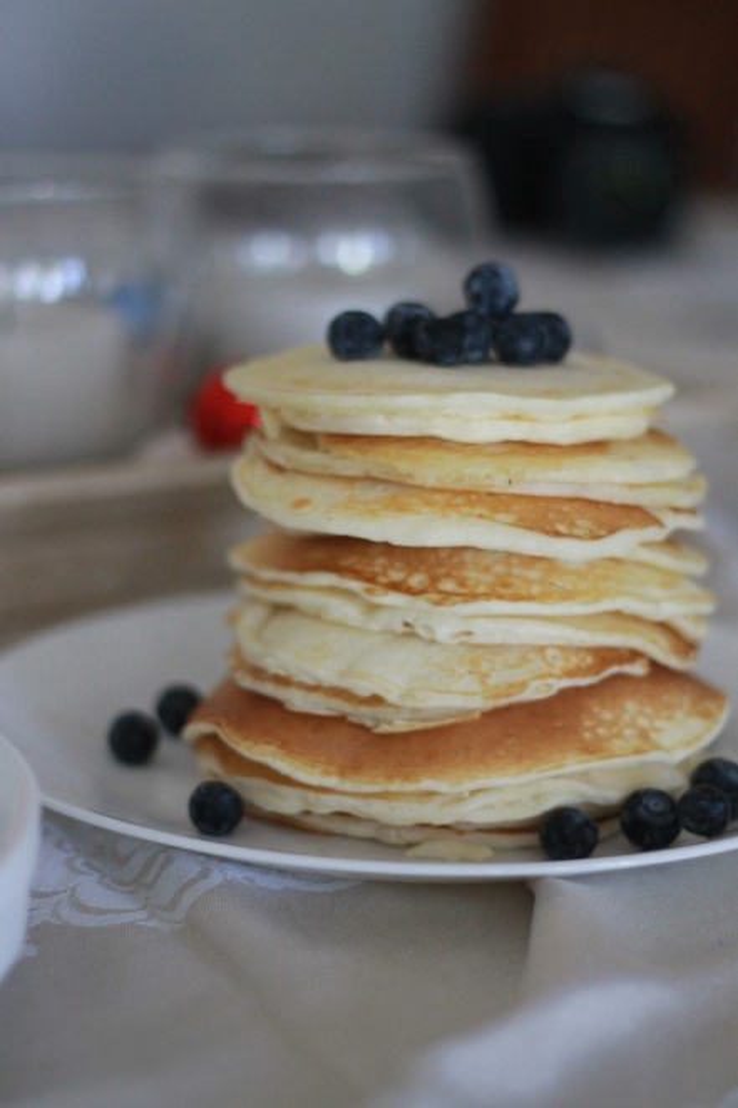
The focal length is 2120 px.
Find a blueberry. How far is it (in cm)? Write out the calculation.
Position in the image: (454, 338)
Edge pixels: (415, 342), (491, 335)
Size in pixels = √((491 − 415)² + (342 − 335)²) = 76 px
Actual size ≈ 2.0 cm
Depth = focal length × actual size / size in pixels = 2120 × 2.0 / 76 = 55.8 cm
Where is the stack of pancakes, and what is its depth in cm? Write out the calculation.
Position in the image: (457, 598)
Edge pixels: (261, 814), (663, 382)
Size in pixels = √((663 − 261)² + (814 − 382)²) = 590 px
Actual size ≈ 14.8 cm
Depth = focal length × actual size / size in pixels = 2120 × 14.8 / 590 = 53.2 cm
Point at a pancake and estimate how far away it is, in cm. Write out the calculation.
Position in the image: (461, 757)
Edge pixels: (205, 767), (717, 732)
Size in pixels = √((717 − 205)² + (767 − 732)²) = 513 px
Actual size ≈ 12.8 cm
Depth = focal length × actual size / size in pixels = 2120 × 12.8 / 513 = 52.9 cm
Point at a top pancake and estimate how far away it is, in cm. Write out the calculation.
Position in the image: (454, 397)
Edge pixels: (230, 387), (665, 400)
Size in pixels = √((665 − 230)² + (400 − 387)²) = 435 px
Actual size ≈ 11.0 cm
Depth = focal length × actual size / size in pixels = 2120 × 11.0 / 435 = 53.6 cm
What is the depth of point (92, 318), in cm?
72.3
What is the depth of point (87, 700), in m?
0.615
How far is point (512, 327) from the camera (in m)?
0.562
